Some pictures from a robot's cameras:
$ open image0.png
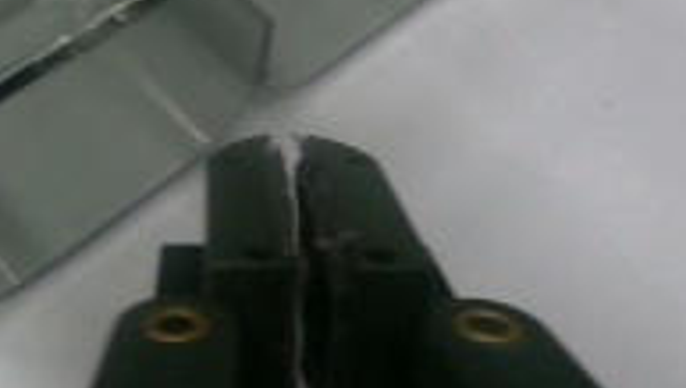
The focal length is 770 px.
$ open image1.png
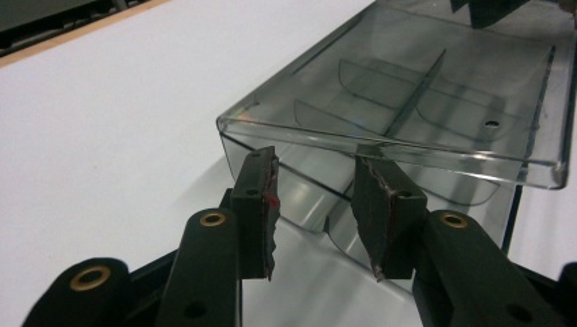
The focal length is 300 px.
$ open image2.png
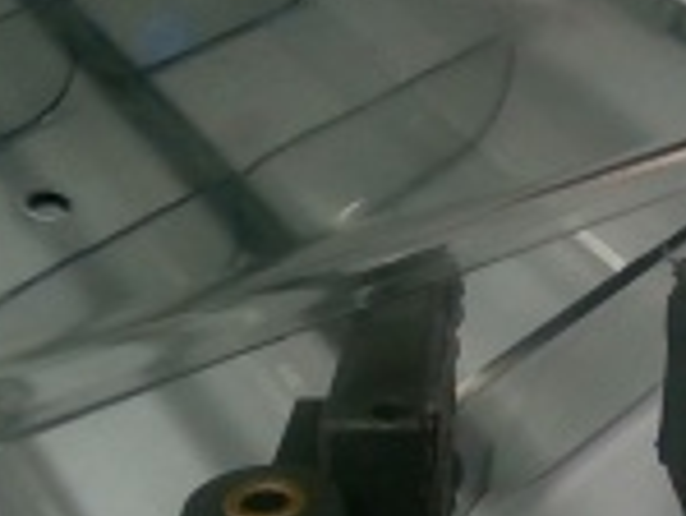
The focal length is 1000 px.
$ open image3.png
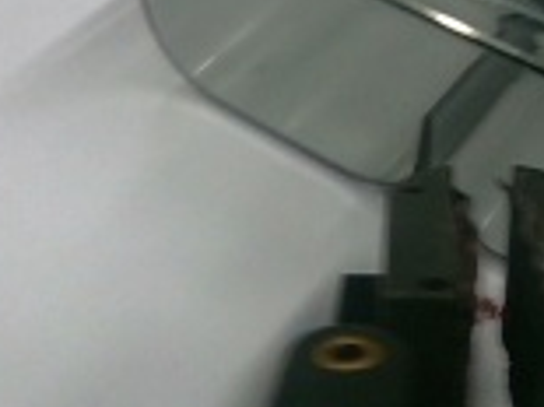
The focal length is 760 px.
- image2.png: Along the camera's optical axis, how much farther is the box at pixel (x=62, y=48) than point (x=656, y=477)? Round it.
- 6 centimetres
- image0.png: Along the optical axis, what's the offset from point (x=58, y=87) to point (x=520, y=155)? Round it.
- 6 centimetres
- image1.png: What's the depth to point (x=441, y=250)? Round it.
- 6 centimetres
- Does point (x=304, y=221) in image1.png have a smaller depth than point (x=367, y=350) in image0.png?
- Nope
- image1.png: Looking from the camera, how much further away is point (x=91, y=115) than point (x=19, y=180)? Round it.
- 4 centimetres
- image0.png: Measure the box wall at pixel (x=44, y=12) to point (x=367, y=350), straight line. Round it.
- 5 centimetres
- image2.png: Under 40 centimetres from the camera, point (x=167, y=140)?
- Yep
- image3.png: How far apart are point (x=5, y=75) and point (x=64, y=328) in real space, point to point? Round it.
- 6 centimetres
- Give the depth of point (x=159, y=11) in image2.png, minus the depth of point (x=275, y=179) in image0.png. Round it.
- 13 centimetres
